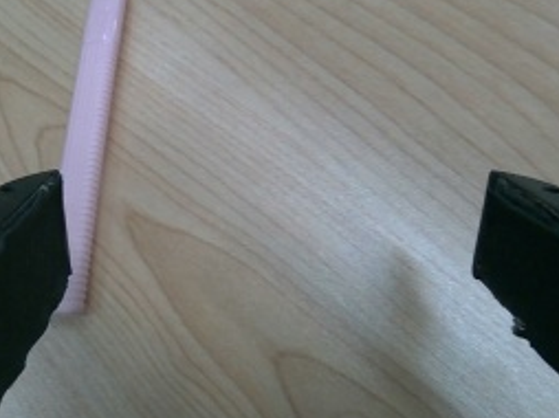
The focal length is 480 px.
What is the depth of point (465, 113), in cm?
14.3
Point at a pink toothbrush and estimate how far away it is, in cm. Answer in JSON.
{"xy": [86, 126], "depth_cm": 14.7}
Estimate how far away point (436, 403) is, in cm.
11.8
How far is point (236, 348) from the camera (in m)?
0.127
